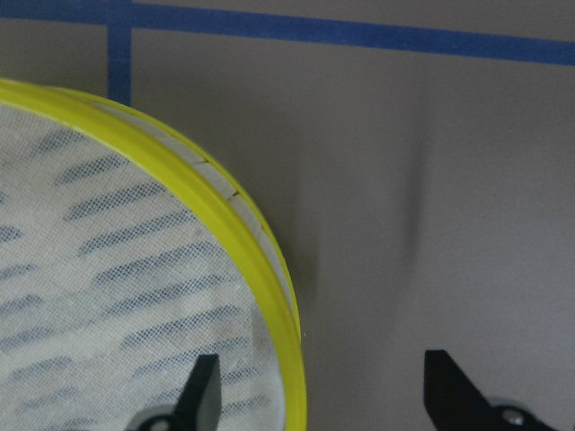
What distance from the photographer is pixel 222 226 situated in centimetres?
13.3

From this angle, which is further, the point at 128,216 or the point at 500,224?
the point at 500,224

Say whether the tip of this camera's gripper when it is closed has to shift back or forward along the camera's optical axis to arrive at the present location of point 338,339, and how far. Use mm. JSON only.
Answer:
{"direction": "forward", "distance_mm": 35}

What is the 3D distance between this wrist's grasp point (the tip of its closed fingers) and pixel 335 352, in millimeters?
38

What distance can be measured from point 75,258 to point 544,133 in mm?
205

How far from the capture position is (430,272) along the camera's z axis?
191mm

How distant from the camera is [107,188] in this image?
0.158 m

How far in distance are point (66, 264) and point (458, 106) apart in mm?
175

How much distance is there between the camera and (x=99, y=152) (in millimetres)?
155

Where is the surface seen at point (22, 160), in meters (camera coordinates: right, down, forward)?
(-0.101, -0.020, 0.154)

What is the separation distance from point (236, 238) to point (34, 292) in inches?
3.66

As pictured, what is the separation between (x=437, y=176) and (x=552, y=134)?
0.177 feet

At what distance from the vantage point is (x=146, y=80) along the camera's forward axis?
17.6cm

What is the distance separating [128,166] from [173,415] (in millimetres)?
90

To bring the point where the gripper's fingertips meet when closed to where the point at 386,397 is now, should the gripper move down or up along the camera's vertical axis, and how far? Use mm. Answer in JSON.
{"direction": "down", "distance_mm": 29}

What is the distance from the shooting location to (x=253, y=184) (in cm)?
18.3

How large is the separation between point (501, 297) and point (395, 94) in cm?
10.6

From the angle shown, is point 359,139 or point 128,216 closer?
point 128,216

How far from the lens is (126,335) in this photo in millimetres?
169

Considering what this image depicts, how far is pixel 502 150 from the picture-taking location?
184 millimetres

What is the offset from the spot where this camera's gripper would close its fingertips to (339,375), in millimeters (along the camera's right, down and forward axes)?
(11, 18, 38)

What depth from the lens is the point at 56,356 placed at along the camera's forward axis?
0.170 meters

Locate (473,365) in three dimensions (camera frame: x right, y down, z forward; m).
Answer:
(0.087, 0.073, 0.199)

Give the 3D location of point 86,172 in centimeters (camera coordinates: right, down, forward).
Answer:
(-7.8, -1.5, 15.7)
